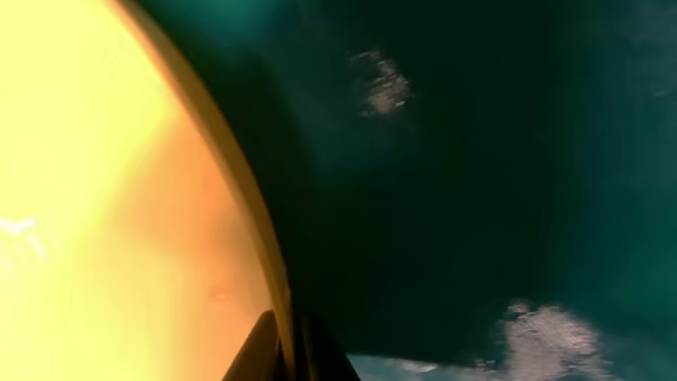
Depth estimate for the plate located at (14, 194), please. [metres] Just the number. 0.104
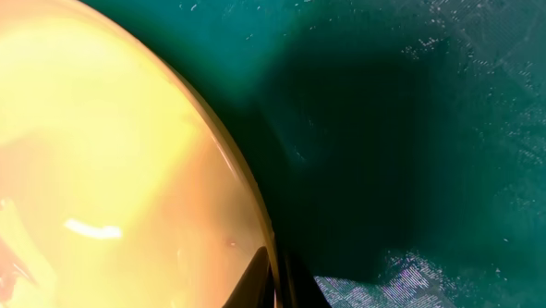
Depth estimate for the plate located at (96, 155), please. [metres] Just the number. 0.107
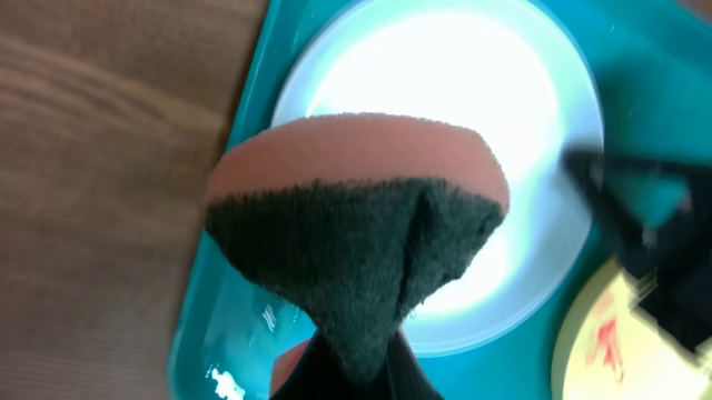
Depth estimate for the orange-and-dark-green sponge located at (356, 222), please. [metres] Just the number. 0.058
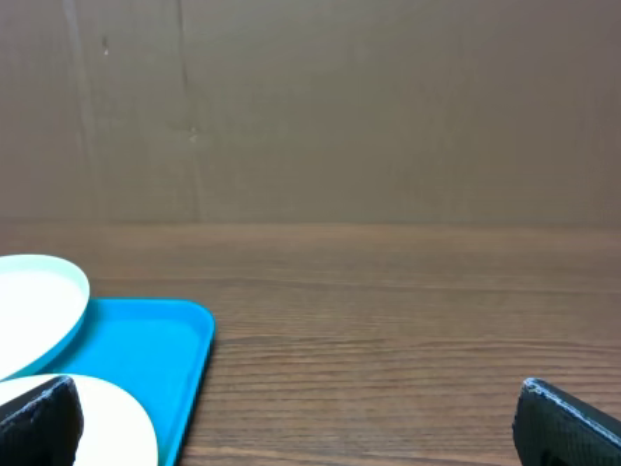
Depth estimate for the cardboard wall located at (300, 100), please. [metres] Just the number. 0.570
